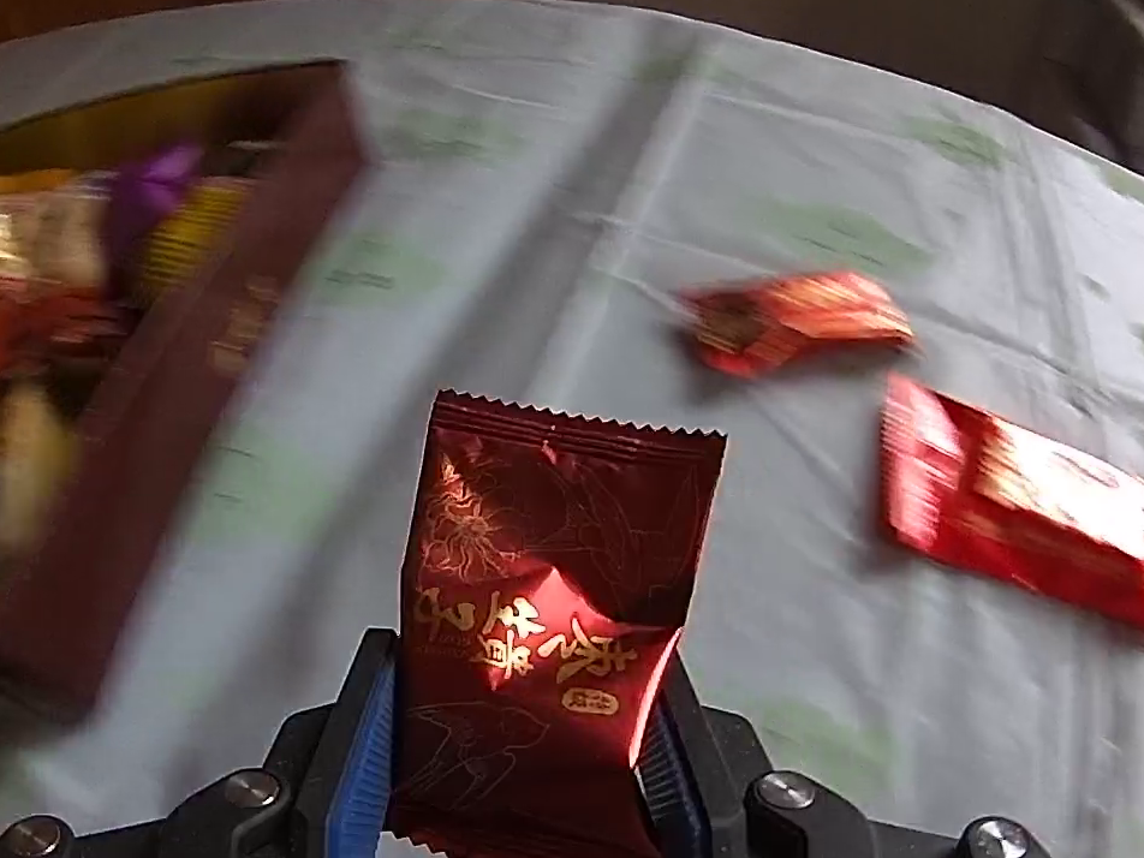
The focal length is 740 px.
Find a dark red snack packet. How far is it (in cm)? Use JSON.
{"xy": [554, 531], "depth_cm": 11.2}
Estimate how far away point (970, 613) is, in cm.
17.6
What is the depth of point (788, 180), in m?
0.289
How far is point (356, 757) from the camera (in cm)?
8.4
